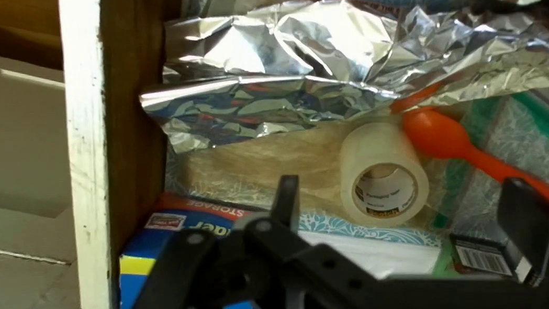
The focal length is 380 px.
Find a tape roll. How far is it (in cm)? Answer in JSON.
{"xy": [384, 178], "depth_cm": 27.1}
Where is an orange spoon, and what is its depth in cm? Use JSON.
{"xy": [438, 136], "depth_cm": 27.3}
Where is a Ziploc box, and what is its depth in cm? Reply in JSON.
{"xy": [182, 212], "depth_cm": 28.9}
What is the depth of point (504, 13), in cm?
21.9
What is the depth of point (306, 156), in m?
0.290
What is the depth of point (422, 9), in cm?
23.2
